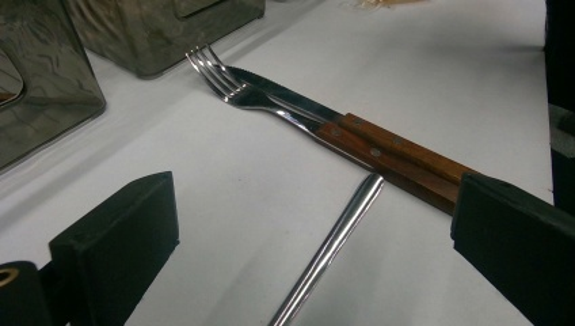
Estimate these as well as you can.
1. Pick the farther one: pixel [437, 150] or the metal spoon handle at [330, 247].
Pixel [437, 150], it's more distant.
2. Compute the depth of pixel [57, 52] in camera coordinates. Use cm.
I'd estimate 14.3 centimetres.
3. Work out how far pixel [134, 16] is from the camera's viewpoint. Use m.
Depth: 0.175 metres.
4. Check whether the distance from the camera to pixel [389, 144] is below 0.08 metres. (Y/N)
N
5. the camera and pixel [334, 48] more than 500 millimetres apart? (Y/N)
N
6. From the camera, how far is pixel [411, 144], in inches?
The depth is 7.0 inches.
